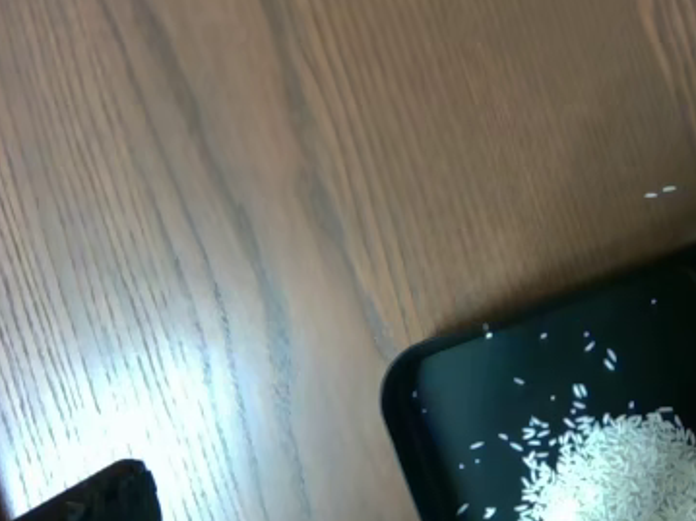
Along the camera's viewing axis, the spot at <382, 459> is 30.9 centimetres out.
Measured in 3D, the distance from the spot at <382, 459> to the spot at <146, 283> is 14.5 centimetres.
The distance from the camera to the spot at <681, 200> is 30.9 centimetres.
